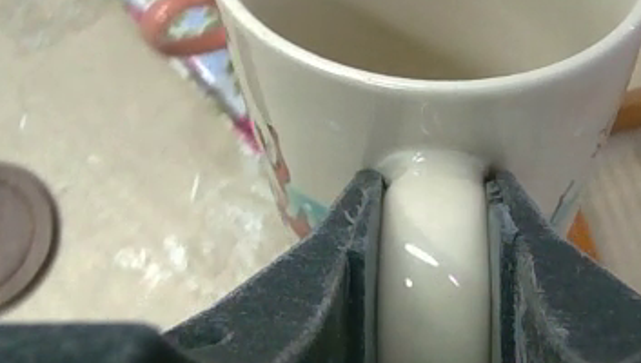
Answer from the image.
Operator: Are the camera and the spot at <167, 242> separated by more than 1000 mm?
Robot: No.
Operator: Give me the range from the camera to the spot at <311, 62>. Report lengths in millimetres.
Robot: 132 mm.
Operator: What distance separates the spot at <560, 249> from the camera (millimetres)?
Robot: 102 mm.
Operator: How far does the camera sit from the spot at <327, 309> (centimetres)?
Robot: 8.4 cm.
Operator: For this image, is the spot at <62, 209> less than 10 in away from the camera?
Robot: No.
